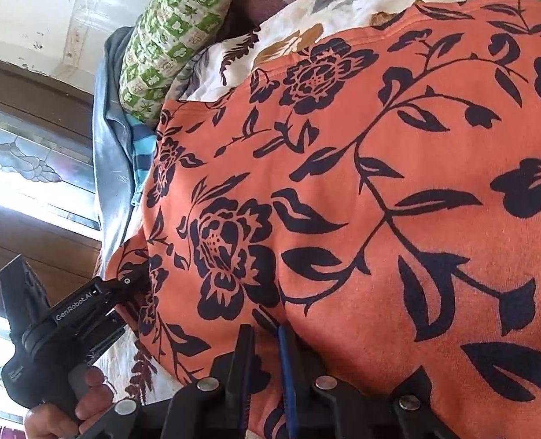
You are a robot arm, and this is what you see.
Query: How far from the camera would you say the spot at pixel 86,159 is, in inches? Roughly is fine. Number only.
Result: 36
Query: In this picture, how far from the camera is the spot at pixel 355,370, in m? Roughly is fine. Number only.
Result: 0.08
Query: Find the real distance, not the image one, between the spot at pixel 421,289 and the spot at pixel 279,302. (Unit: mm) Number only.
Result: 62
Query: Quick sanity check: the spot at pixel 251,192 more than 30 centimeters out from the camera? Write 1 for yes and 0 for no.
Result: 0
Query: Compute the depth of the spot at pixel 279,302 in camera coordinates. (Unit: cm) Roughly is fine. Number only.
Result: 11
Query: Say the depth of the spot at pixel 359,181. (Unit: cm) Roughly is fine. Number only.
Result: 10
